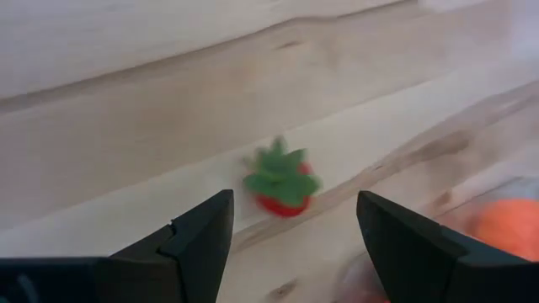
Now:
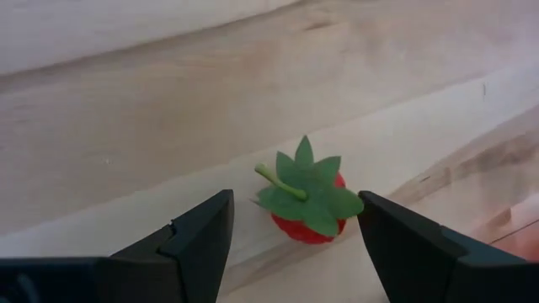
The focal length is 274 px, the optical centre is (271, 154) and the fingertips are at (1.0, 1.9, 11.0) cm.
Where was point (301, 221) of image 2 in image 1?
[277, 199]
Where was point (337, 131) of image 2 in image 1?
[307, 129]
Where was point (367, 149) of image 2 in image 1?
[331, 143]
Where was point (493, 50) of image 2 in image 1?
[433, 62]
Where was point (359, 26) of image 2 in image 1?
[324, 43]
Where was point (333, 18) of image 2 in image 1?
[304, 37]
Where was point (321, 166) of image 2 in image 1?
[289, 157]
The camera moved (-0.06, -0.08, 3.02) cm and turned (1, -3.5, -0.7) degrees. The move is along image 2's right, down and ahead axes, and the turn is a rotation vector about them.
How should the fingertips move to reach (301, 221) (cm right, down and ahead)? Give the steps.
Match in image 1: (277, 199)
Lens distortion: small
Corrected for the turn = (277, 199) rotated by (-1, 3.5, 0.7) degrees = (293, 204)
Parallax in y = 204 - 221 = -17 px
Pixels from centre = 204 - 154 = 50 px
Depth = (focal length * move down - pixels from centre * move ahead) / parallax = (274 * (-0.08) - 50 * 3.02) / (-17) = (-21.92 - 151) / (-17) = -172.92 / (-17) = 10.2 cm
Right of the camera = (x - centre x) * depth / focal length = (301 - 271) * 10.2 / 274 = 1.1 cm
Down from the camera = (y - centre y) * depth / focal length = (221 - 154) * 10.2 / 274 = 2.5 cm
From the fingertips = (right, down, depth) - fingertips = (1.1, 2.5, 10.2) - (1.0, 1.9, 11.0) = (0.1, 0.6, -0.8) cm
Between the fingers? yes
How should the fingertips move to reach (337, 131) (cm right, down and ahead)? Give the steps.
Match in image 1: (307, 129)
Lens distortion: small
Corrected for the turn = (307, 129) rotated by (-1, 3.5, 0.7) degrees = (324, 134)
Parallax in x = 324 - 337 = -13 px
Pixels from centre = 324 - 271 = 53 px
Depth = (focal length * move right - pixels from centre * move ahead) / parallax = (274 * (-0.06) - 53 * 3.02) / (-13) = (-16.44 - 160.06) / (-13) = -176.5 / (-13) = 13.6 cm
Right of the camera = (x - centre x) * depth / focal length = (337 - 271) * 13.6 / 274 = 3.3 cm
Down from the camera = (y - centre y) * depth / focal length = (131 - 154) * 13.6 / 274 = -1.1 cm
From the fingertips = (right, down, depth) - fingertips = (3.3, -1.1, 13.6) - (1.0, 1.9, 11.0) = (2.3, -3.0, 2.6) cm
Between the fingers? no
